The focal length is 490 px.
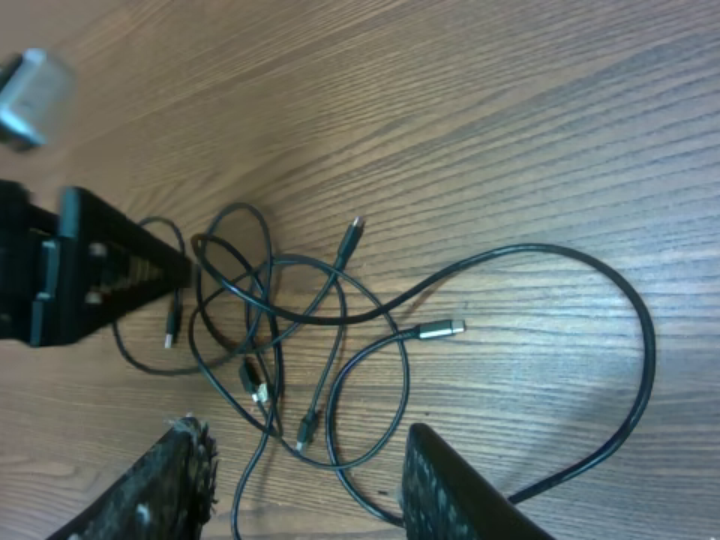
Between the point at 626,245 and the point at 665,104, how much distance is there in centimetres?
8.3

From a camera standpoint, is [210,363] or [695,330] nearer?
[695,330]

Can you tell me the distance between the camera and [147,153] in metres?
0.502

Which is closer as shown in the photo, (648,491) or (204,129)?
(648,491)

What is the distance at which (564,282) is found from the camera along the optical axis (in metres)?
0.299

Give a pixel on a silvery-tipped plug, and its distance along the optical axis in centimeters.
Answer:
[447,326], 32.3 centimeters

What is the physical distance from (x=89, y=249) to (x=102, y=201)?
0.022 meters

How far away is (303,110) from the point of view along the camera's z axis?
1.345ft

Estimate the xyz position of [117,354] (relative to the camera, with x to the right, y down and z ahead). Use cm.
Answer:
(-24.8, 8.7, 47.5)

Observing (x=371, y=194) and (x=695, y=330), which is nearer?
(x=695, y=330)

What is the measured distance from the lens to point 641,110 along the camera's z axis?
0.294 meters

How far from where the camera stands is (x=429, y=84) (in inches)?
14.14

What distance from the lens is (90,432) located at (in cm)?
47.7

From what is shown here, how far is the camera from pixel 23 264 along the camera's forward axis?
190 millimetres

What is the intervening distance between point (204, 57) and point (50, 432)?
17.40 inches

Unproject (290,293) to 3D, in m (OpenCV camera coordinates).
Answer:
(-0.057, 0.019, 0.388)

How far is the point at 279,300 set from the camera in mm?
391

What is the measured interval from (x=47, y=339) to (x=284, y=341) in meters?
0.206
